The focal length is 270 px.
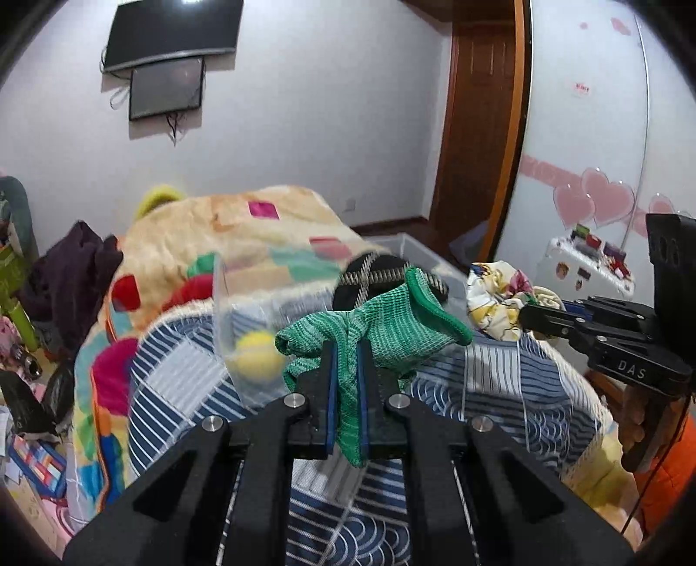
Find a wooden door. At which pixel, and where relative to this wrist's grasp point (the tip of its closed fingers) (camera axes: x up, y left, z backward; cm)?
(479, 131), offset (118.1, -100.1, -150.5)

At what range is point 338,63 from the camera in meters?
1.256

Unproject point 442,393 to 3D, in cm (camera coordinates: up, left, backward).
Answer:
(-10.8, -9.0, -23.0)

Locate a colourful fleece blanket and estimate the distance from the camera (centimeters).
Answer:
(244,235), 61.1 centimeters

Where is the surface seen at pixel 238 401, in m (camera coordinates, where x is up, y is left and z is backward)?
(-0.104, 0.095, -0.200)

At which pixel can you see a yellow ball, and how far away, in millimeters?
[257,359], 170 millimeters

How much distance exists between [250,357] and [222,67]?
4.968 ft

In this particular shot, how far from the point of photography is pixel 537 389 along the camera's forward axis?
22.8 centimetres

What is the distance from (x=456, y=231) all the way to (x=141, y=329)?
2.243m

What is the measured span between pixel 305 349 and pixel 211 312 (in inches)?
8.53

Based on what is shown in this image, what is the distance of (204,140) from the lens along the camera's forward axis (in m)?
1.120

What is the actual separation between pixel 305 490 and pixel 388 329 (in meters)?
0.133

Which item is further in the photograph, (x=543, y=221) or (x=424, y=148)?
(x=424, y=148)

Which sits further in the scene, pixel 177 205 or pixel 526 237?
pixel 526 237

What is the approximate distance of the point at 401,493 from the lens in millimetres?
147

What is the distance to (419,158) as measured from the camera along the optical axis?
2042mm

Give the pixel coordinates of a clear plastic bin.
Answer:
[226, 314]

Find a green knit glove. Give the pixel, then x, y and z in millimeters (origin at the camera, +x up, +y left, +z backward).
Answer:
(383,327), at (-25, -19, -144)

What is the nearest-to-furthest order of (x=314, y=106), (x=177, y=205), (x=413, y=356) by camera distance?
1. (x=413, y=356)
2. (x=177, y=205)
3. (x=314, y=106)

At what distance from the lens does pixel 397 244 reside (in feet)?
1.201

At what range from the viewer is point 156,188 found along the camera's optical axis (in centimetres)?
108.5

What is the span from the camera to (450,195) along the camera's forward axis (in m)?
2.066
